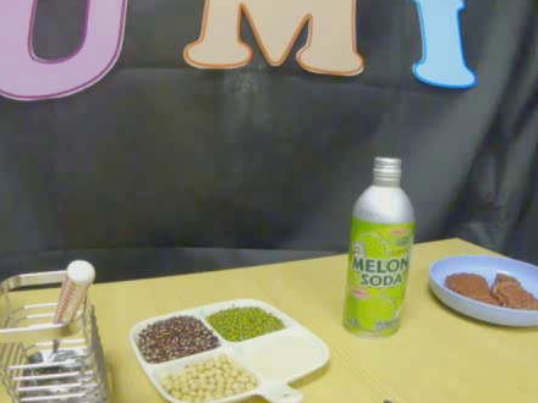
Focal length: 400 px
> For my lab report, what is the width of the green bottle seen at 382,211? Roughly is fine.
54mm
